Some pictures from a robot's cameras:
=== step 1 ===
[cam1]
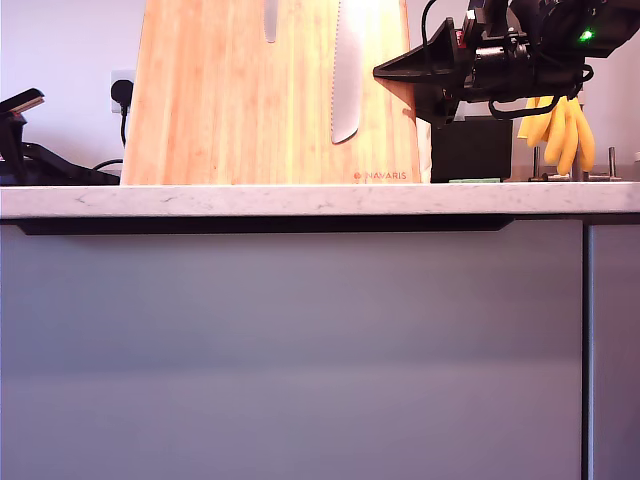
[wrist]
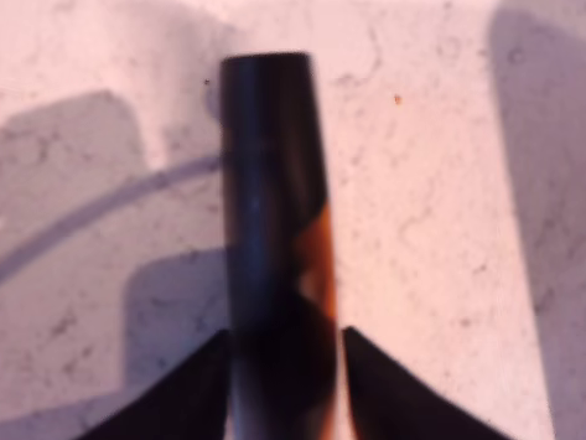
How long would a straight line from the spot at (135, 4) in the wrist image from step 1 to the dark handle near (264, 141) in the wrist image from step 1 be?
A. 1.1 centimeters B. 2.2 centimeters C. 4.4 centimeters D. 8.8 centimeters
C

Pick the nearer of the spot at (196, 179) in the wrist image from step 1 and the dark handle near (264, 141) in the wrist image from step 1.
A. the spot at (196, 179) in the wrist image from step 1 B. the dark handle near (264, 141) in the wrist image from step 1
B

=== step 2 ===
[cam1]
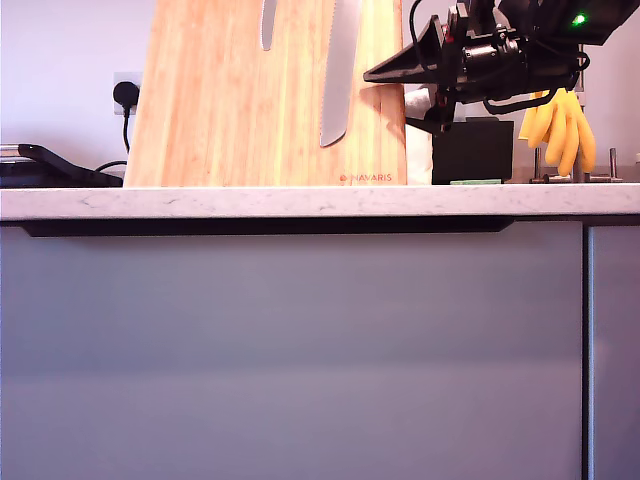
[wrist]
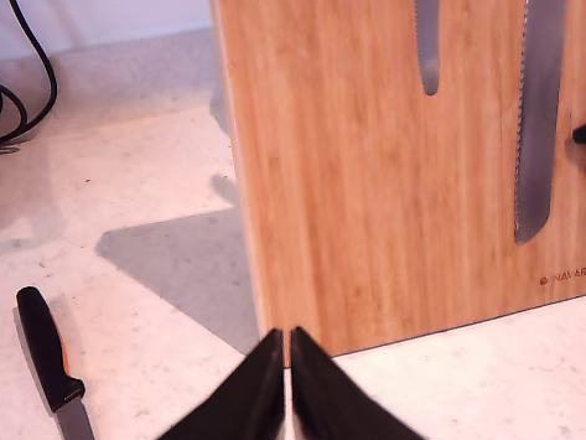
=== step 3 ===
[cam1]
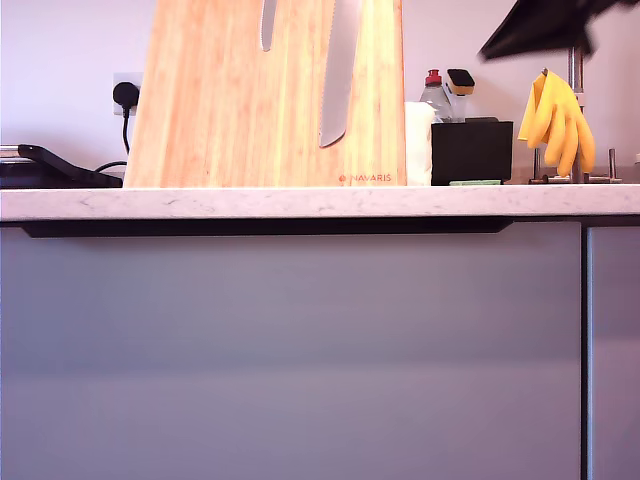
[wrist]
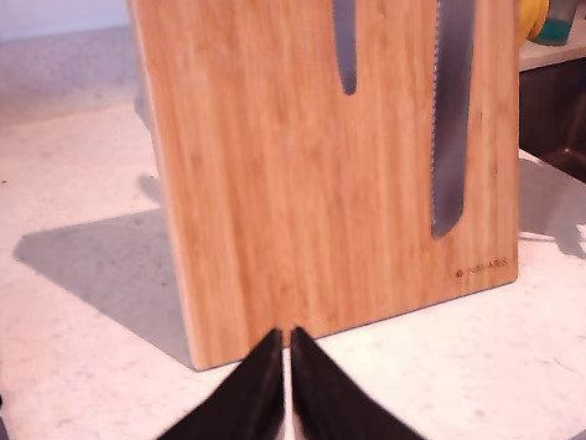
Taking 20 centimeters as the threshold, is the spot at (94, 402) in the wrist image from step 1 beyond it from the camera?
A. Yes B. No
B

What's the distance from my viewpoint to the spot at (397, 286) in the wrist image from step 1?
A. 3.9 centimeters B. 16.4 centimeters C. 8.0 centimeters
B

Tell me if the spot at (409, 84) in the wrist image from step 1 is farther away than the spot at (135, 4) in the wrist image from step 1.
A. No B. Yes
B

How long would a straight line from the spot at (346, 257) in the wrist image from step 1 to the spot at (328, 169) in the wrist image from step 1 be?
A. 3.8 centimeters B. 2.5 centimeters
B

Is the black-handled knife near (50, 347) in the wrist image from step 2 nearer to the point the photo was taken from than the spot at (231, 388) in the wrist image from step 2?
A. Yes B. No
B

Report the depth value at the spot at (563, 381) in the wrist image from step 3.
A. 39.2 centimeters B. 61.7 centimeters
A

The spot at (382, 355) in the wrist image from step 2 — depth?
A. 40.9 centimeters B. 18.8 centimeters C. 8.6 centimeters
A

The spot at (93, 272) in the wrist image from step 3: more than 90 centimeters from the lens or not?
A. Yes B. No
B

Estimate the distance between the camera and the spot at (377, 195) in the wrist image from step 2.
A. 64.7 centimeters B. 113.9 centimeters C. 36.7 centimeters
C

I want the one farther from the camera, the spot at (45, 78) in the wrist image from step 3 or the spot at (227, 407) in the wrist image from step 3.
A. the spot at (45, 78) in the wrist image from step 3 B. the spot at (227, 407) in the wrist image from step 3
A

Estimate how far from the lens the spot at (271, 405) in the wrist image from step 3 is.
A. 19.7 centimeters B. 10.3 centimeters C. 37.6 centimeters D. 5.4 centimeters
B

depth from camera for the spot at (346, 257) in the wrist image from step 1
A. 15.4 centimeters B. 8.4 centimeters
A

